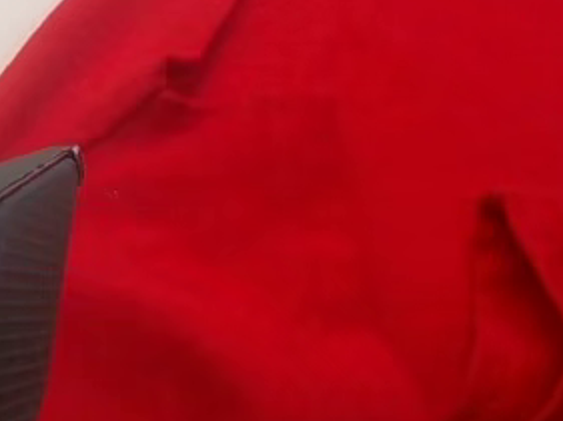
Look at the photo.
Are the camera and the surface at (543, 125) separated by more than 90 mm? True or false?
True.
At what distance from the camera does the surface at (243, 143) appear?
201 mm.
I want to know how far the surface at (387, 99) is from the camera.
219 mm.
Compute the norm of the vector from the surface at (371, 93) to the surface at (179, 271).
79 mm.
